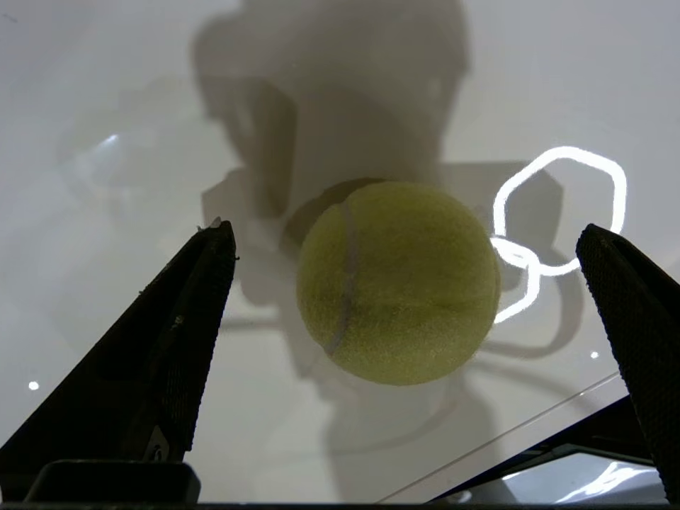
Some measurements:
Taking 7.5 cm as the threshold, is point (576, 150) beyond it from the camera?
yes
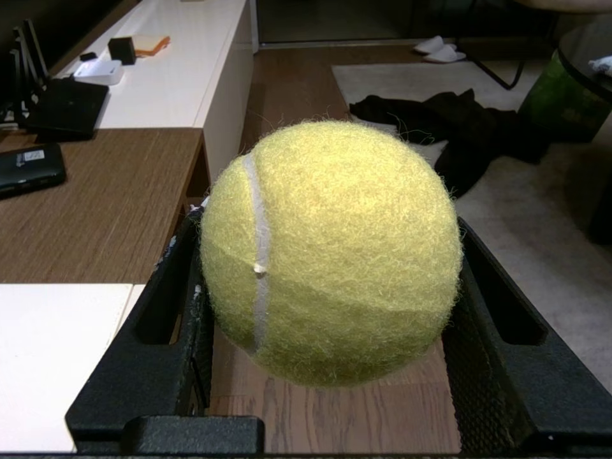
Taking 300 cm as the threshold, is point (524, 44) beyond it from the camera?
no
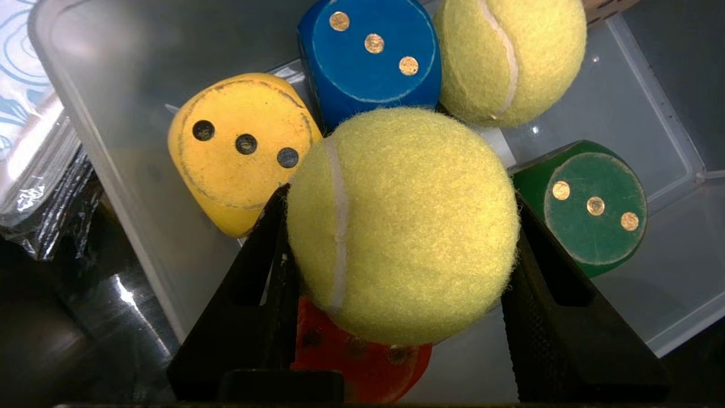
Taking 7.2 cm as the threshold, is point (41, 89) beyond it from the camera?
yes
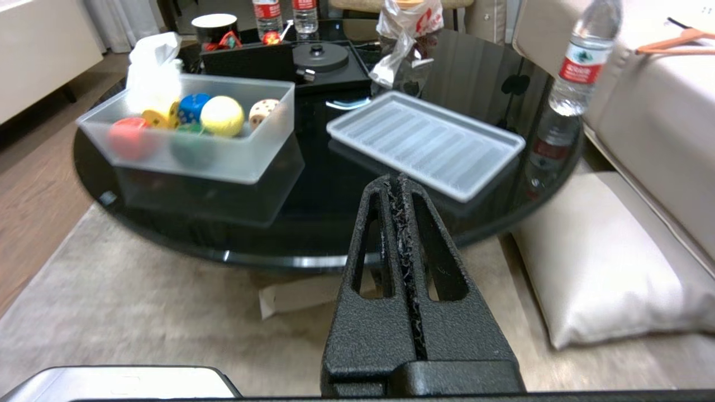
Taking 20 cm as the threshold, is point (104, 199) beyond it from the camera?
yes
